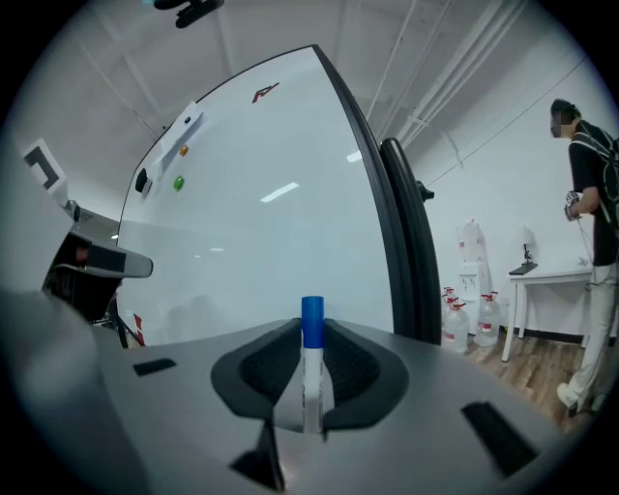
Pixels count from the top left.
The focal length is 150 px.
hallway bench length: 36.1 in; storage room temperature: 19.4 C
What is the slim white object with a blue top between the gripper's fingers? It is a marker with a blue cap.
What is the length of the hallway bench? The hallway bench is 36.1 in long.
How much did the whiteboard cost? Can't tell from the photo.
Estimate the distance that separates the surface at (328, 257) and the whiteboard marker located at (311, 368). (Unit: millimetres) ~95 mm
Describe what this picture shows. A gripper holds a blue-capped marker in front of a large whiteboard, while a person wearing a headset stands by a white table on the right.
